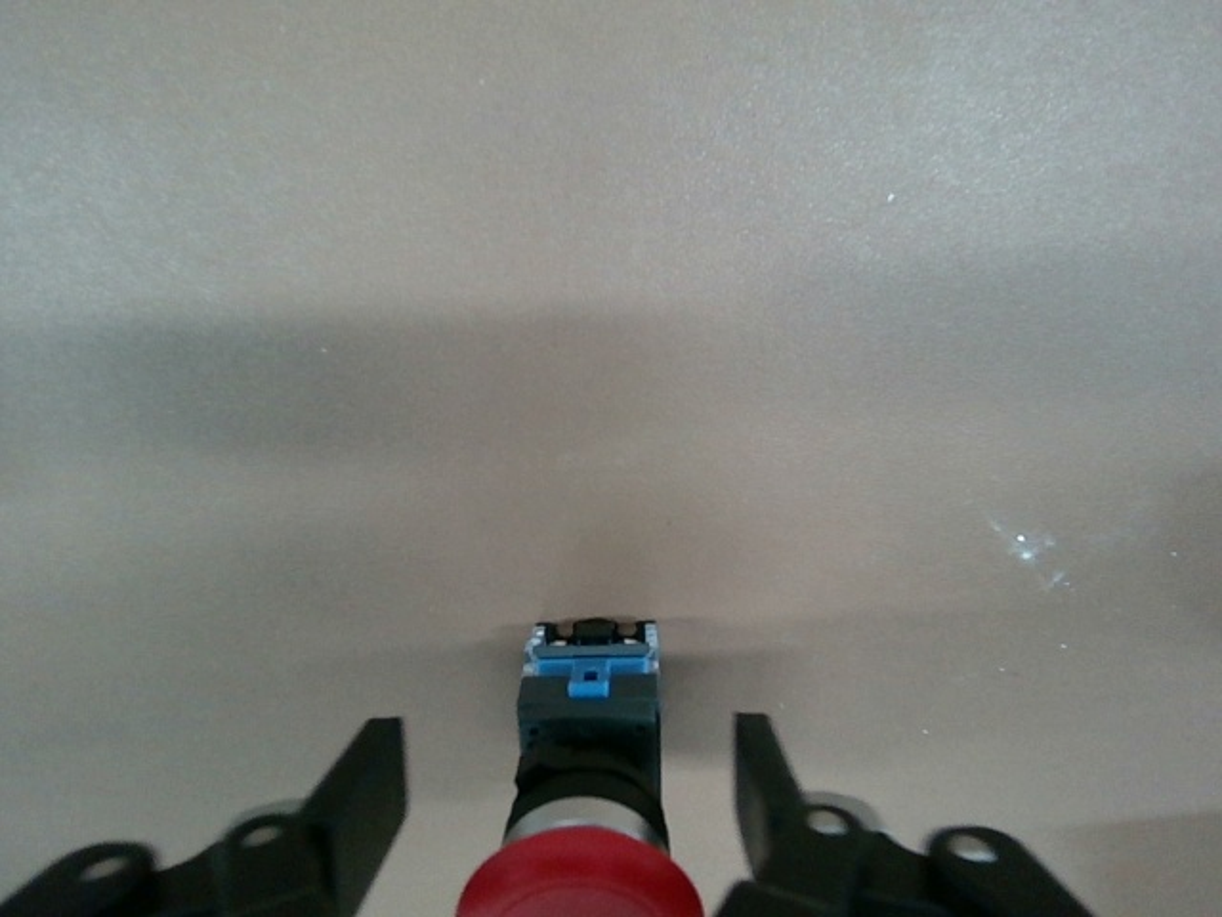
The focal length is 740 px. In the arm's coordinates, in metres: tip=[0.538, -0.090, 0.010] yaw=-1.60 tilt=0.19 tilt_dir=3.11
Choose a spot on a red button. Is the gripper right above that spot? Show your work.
Red button: at (587, 765)
Going straight down, the gripper lands at: (575, 693)
Offset right in the picture ~ 0.006 m
Offset up in the picture ~ 0.012 m, after correcting for the viewing angle (in raw pixels, the point is below the landing spot)
Picture right, in the arm's axes = (cos(yaw), sin(yaw)) = (cos(-1.60), sin(-1.60)) = (-0.029, -1.000)
Picture up, in the arm's axes = (-sin(yaw), cos(yaw)) = (1.000, -0.029)
Move = offset right * picture right + offset up * picture up = 0.006 * (-0.029, -1.000) + 0.012 * (1.000, -0.029) = (0.012, -0.006) m
Goal = tip + move = (0.538, -0.090) + (0.012, -0.006) = (0.550, -0.096) m
Length of the move = sqrt(0.012**2 + (-0.006)**2) = 0.013 m
Lined up (within 0.02 m)? 0.013 < 0.02, so yes
